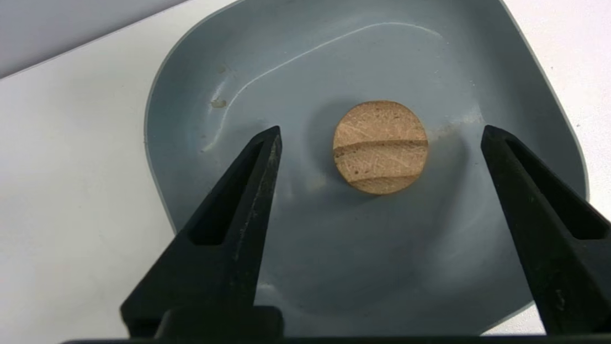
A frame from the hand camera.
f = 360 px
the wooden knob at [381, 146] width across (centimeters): 3.3
